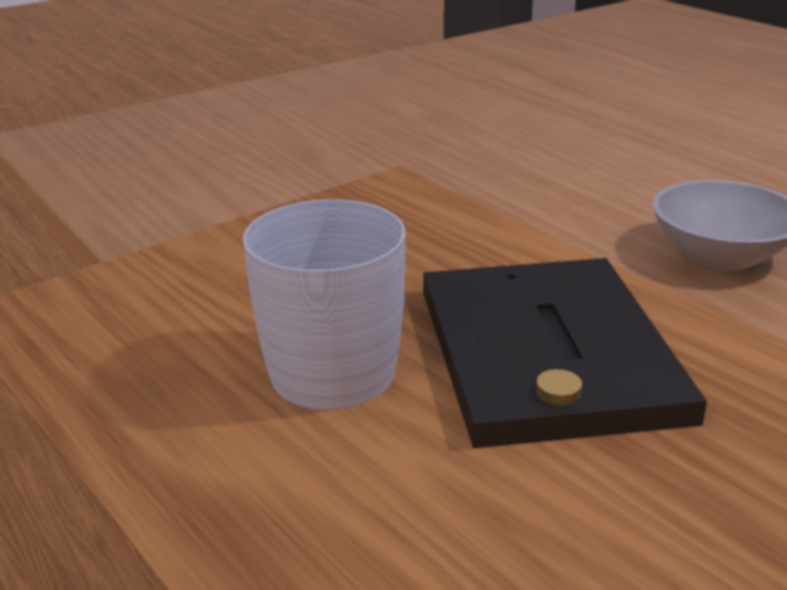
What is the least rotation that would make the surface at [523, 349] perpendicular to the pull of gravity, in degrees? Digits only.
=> 0
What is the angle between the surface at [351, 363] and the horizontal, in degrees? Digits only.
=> 84
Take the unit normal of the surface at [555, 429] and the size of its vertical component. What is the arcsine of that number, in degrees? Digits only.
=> 0
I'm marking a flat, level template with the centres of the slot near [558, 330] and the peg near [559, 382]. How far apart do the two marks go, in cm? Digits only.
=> 6
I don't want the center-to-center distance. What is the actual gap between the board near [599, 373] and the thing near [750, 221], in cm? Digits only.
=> 5
